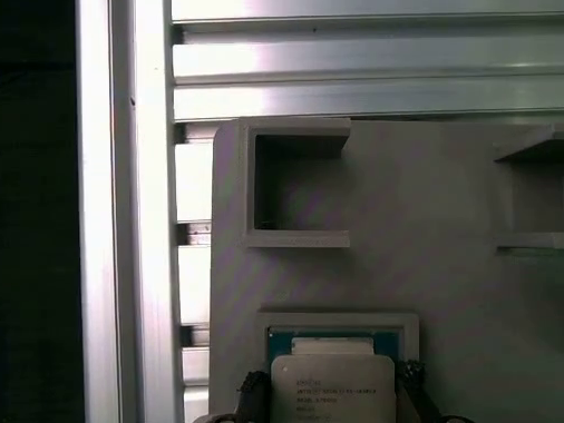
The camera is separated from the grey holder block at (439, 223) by 0.17 metres.
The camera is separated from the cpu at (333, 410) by 0.15 metres.
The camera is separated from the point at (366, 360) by 0.15 metres.
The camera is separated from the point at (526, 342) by 0.16 metres.
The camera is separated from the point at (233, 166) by 0.17 metres.
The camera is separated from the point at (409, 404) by 0.13 metres.
